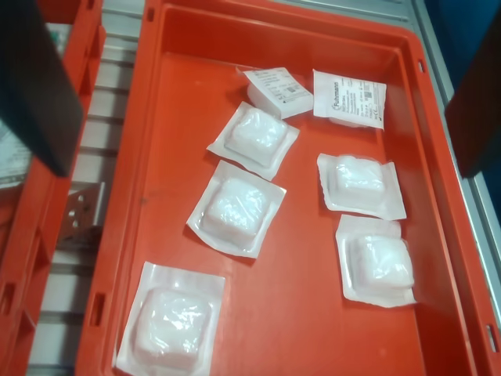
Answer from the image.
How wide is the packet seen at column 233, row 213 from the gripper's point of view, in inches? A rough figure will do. 3
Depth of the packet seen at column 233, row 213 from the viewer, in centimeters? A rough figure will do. 42
